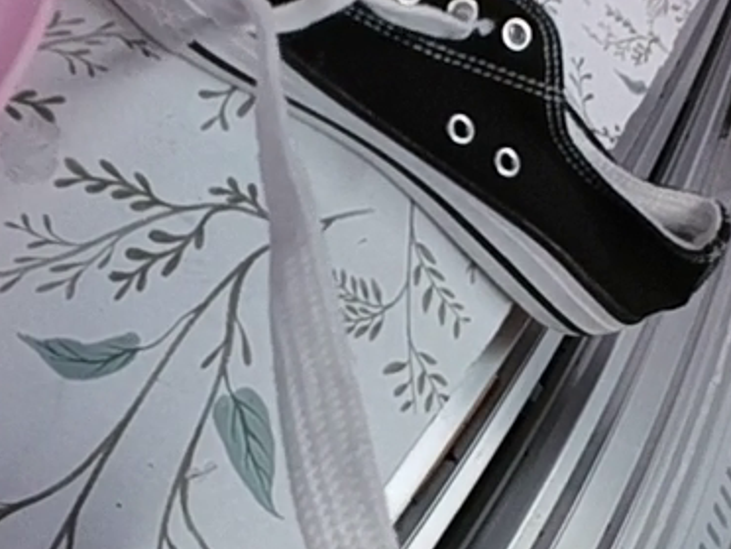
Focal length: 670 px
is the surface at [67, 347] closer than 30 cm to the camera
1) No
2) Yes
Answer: 2
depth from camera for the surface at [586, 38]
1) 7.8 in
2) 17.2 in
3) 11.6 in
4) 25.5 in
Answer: 3
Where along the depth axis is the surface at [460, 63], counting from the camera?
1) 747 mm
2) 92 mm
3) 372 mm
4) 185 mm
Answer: 4
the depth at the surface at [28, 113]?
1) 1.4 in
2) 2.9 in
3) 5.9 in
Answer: 3
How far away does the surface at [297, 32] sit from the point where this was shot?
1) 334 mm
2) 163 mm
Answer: 2
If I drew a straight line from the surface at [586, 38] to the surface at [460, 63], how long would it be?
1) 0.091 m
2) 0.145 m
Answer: 2
